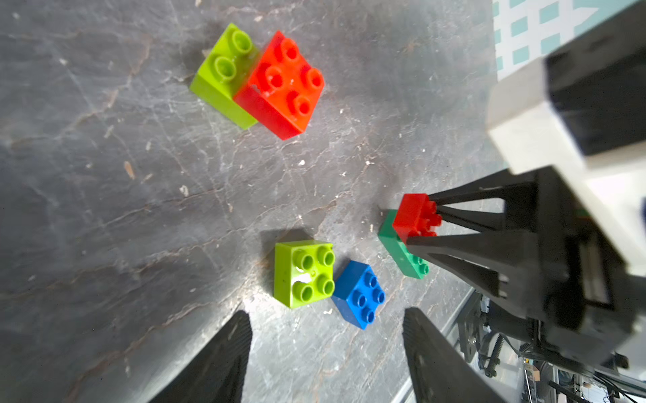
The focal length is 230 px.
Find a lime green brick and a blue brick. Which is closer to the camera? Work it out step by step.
Lime green brick: at (225, 69), depth: about 10.3 cm
Blue brick: at (357, 297), depth: about 15.5 cm
Depths: 10.3 < 15.5
Closer to the camera: lime green brick
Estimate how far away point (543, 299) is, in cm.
11.7
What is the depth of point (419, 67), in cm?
27.0
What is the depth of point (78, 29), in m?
0.087
